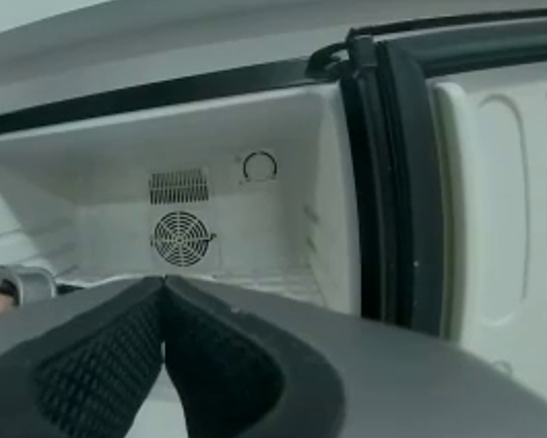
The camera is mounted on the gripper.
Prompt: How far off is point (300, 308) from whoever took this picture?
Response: About 9.7 centimeters

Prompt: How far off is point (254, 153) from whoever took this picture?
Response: About 42.3 centimeters

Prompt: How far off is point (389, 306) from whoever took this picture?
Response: About 20.9 centimeters

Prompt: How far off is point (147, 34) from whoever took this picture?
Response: About 51.8 centimeters

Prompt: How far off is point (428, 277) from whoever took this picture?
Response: About 19.1 centimeters

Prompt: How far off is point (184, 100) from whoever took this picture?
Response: About 22.0 centimeters

